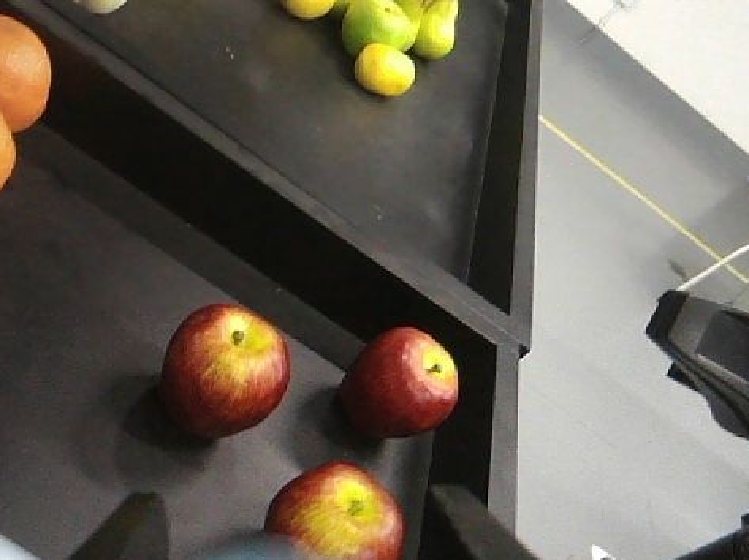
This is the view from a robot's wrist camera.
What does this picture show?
Red apples lie in a black compartment near some orange fruit, with yellow and green fruit in the next compartment and a grey floor to the right.
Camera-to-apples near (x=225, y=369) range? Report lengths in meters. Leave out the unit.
0.446
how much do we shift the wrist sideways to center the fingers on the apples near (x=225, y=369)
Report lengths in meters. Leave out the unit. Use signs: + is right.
-0.037
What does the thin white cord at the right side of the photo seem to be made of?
Flexible plastic or rubber
